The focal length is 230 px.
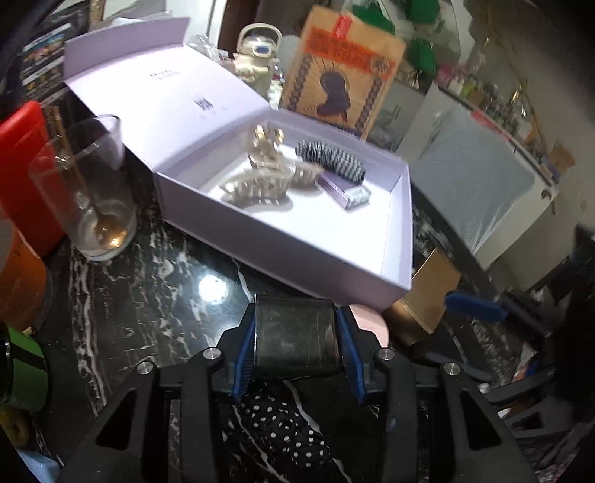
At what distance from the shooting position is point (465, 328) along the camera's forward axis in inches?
8.34

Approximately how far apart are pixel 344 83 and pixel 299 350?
1.165 ft

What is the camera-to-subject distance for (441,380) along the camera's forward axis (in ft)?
0.20

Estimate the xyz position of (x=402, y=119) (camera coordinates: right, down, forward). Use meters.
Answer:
(1.025, -1.276, 1.762)

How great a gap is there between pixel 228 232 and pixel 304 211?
102 millimetres

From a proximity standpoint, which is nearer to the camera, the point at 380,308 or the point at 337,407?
the point at 337,407

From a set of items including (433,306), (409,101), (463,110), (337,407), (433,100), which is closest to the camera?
(337,407)

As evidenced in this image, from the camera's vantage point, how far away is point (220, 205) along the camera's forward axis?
0.16 m

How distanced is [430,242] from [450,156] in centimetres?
65.3

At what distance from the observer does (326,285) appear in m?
0.18

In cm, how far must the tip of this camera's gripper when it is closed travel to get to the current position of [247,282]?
7.1

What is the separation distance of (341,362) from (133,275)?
177 millimetres

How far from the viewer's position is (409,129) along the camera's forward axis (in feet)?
4.78

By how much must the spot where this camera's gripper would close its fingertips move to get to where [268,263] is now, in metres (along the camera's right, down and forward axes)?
(-0.023, -0.025, 0.055)

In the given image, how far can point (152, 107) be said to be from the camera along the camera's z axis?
16.7 centimetres

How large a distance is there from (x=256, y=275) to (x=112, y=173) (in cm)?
14.7

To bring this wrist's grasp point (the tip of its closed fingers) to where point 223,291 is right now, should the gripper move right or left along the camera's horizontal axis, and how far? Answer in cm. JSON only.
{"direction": "left", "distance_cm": 5.9}

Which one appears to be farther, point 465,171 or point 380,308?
point 465,171

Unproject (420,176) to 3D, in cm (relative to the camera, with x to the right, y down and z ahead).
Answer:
(48.2, -29.3, 76.5)

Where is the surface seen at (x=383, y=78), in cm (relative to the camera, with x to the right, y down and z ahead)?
(13.4, -26.7, 25.9)

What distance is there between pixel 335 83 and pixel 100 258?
372 mm

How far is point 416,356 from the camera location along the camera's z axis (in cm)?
17.9

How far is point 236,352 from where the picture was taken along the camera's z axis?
0.268ft

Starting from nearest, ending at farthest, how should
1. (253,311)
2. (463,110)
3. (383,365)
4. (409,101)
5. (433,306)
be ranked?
1. (383,365)
2. (253,311)
3. (433,306)
4. (463,110)
5. (409,101)

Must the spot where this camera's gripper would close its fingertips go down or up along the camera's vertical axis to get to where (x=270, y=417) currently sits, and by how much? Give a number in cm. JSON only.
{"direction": "down", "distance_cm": 6.5}

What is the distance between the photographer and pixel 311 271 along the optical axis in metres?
0.17
